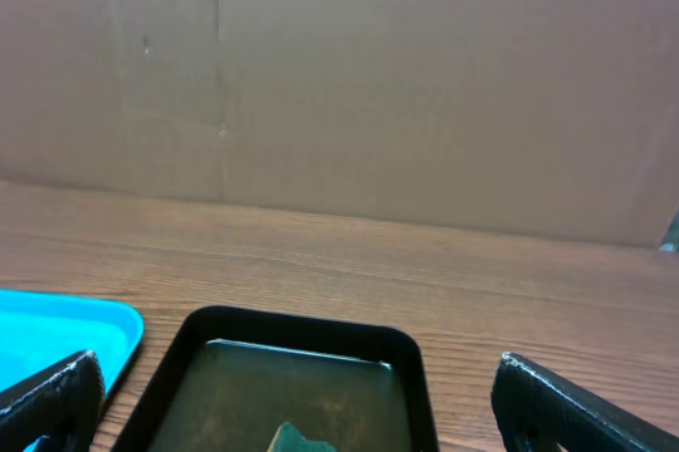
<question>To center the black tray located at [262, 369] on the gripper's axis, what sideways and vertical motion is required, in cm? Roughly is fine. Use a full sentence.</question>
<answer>Move the gripper 3 cm to the left and 18 cm down.</answer>
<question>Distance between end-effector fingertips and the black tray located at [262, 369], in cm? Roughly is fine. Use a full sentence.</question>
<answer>From the fingertips, the distance to the black tray located at [262, 369] comes to 26 cm.</answer>
